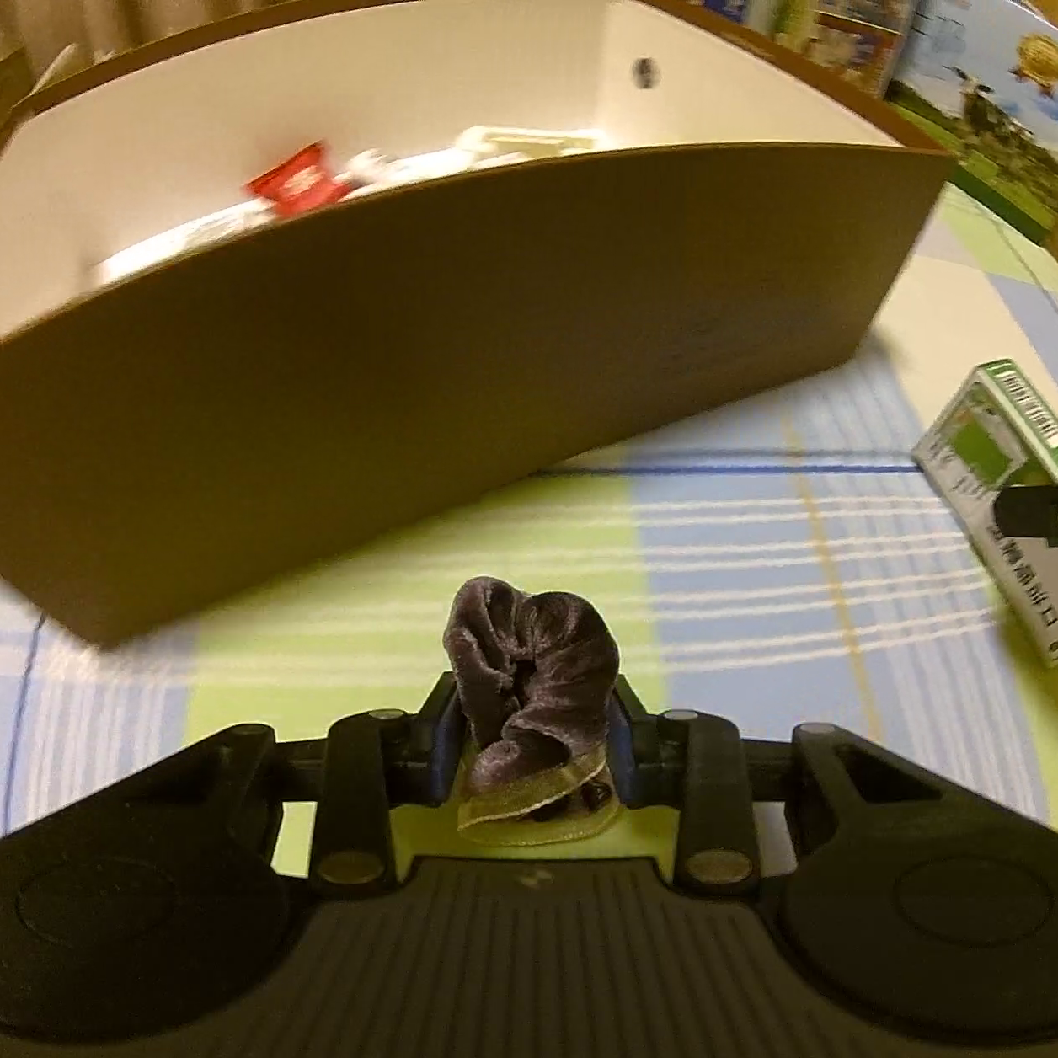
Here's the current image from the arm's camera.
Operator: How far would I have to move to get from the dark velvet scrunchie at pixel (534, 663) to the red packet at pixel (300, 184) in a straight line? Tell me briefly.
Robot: Best guess: 27 centimeters.
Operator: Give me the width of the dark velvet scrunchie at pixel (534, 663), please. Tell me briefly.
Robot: It measures about 4 centimeters.
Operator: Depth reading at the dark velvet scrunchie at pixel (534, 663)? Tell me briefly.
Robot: Approximately 14 centimeters.
